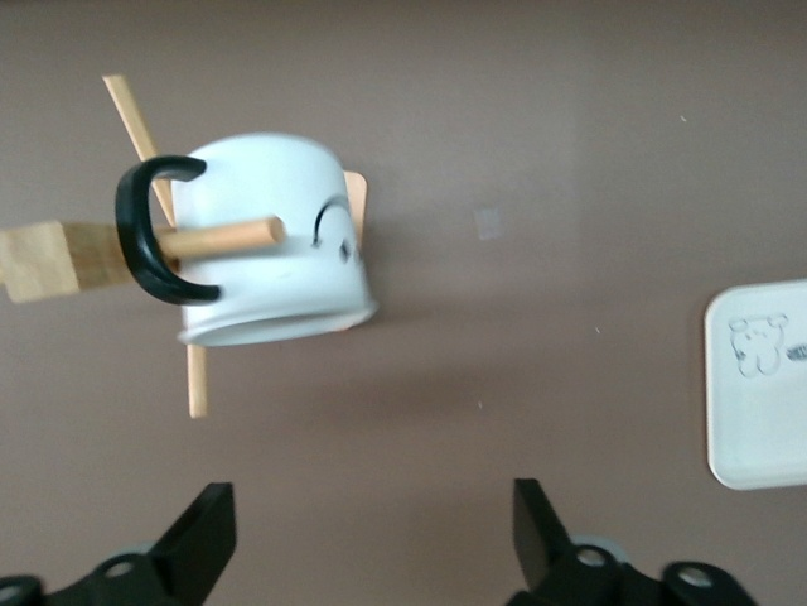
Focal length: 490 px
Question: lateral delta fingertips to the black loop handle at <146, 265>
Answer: 8.4 centimetres to the left.

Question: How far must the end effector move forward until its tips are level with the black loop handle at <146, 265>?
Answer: ~1.9 centimetres.

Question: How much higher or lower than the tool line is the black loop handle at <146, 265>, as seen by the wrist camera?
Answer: 7.6 centimetres up.

